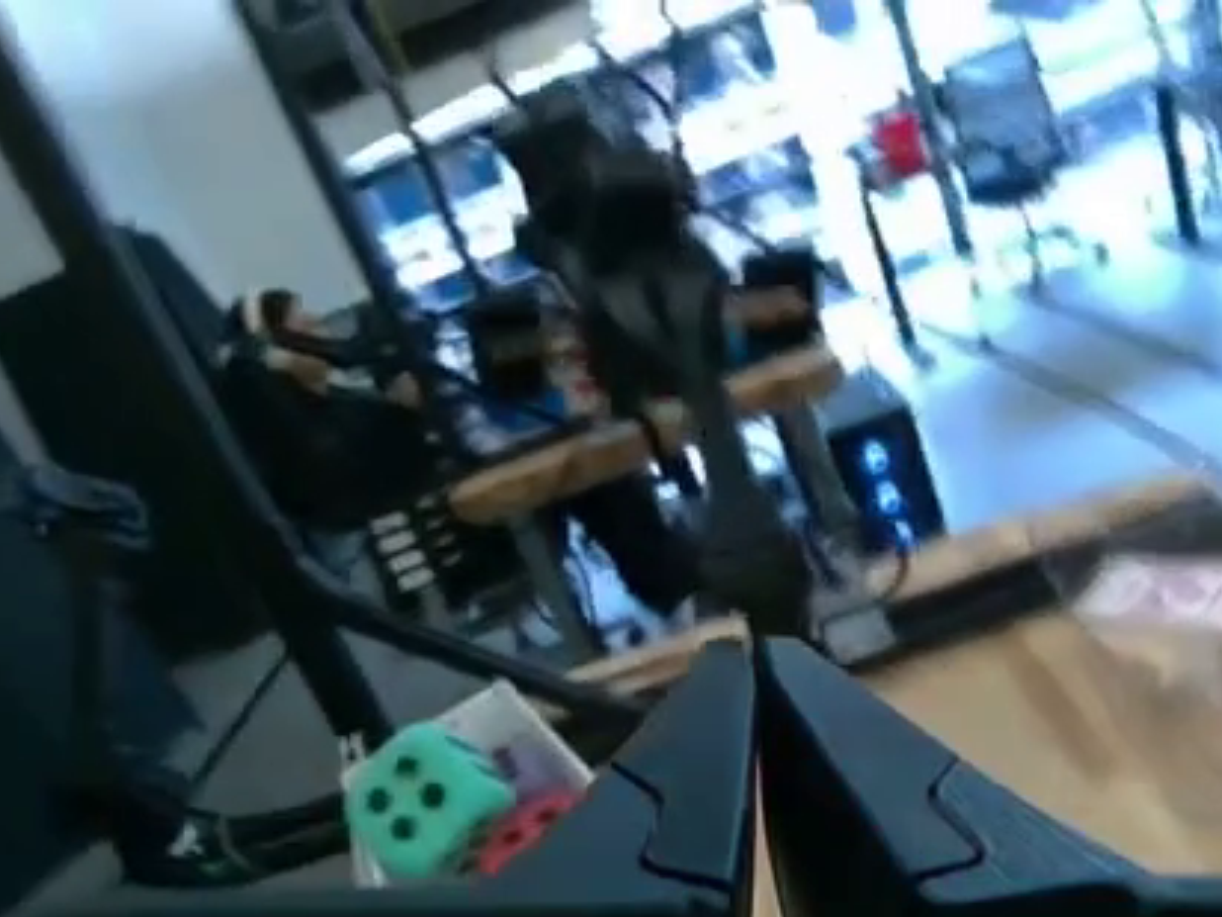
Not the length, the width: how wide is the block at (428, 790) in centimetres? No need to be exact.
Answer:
9 cm
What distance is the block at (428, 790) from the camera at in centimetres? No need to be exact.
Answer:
61 cm
